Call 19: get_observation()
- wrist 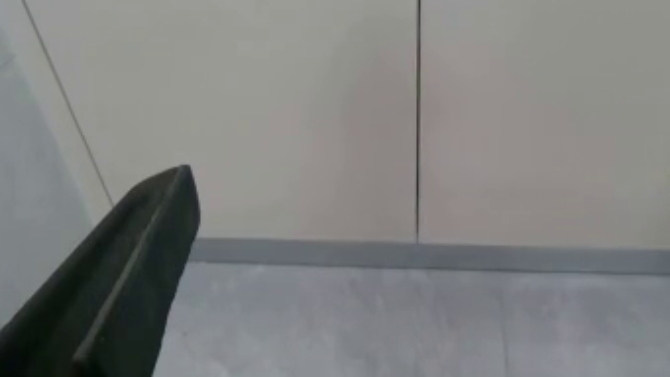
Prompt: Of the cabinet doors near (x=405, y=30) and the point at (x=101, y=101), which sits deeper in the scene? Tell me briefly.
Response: The point at (x=101, y=101) is more distant.

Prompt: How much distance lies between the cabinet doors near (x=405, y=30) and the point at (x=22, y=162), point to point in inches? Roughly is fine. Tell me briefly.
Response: It comes to 18 in.

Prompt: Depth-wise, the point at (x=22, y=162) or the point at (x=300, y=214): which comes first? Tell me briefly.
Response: The point at (x=22, y=162).

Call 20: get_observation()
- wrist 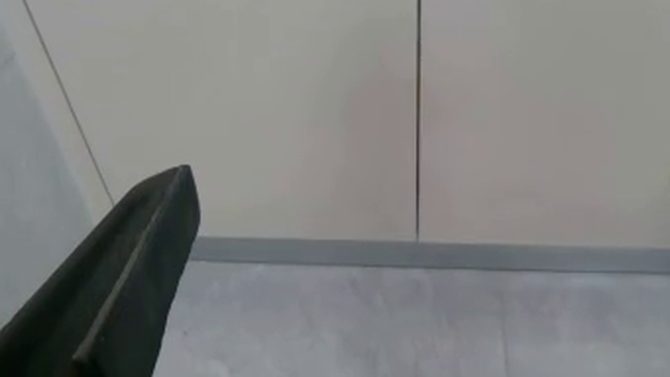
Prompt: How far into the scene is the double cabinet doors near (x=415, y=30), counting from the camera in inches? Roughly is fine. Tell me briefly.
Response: Around 26 in.

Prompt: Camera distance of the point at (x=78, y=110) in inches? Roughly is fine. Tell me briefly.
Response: 31 in, roughly.

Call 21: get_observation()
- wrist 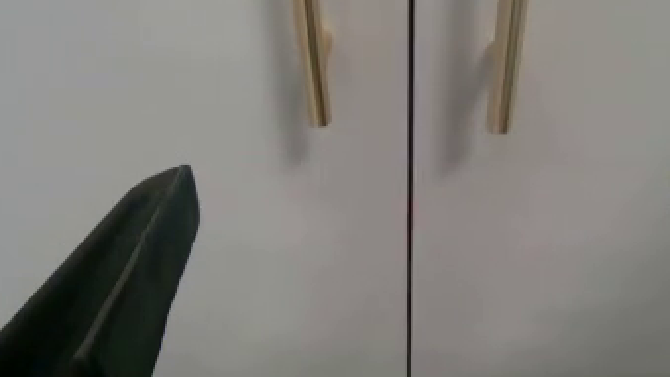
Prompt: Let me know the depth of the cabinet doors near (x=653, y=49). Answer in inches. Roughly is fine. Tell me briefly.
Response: Its depth is about 10 in.

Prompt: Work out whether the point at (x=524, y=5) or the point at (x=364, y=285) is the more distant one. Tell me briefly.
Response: That's the point at (x=364, y=285).

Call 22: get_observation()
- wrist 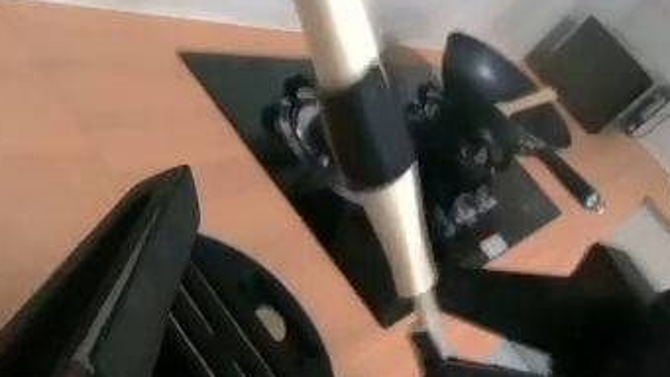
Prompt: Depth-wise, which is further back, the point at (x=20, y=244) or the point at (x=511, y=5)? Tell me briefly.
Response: Farther: the point at (x=511, y=5)

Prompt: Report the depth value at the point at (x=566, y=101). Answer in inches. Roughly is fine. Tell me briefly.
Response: 67 in from the camera.

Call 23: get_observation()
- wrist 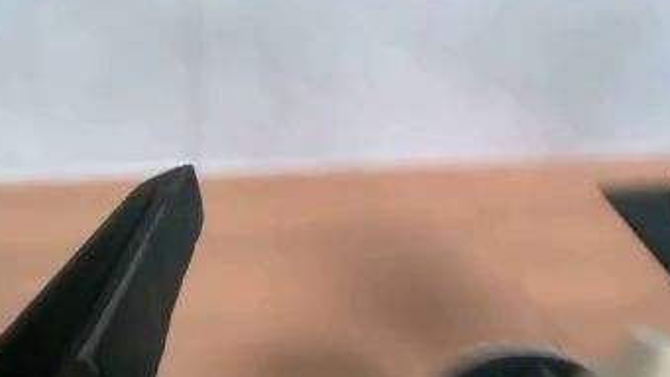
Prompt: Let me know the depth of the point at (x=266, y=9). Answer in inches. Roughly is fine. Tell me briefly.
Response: Its depth is about 26 in.

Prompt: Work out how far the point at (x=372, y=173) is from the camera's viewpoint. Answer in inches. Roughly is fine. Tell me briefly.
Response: Approximately 31 in.

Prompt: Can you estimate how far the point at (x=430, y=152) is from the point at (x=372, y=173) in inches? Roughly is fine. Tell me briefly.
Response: roughly 4 in

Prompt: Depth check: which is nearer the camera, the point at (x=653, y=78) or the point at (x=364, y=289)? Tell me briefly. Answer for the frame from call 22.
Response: The point at (x=364, y=289) is nearer.

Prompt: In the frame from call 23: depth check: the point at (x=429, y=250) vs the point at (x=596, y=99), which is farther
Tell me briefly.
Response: I'd go with the point at (x=596, y=99).

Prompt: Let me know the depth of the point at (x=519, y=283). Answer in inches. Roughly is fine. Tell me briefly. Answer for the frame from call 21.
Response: Roughly 15 in.

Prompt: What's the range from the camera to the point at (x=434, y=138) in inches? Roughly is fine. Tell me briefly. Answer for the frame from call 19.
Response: Estimated at 30 in.

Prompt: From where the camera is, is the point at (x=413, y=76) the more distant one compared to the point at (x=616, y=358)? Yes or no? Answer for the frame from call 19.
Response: no

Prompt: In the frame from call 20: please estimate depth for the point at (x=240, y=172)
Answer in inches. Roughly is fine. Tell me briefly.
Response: I'd say 33 in.

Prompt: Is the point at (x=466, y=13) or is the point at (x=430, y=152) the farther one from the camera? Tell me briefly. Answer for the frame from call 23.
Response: It would be the point at (x=430, y=152).

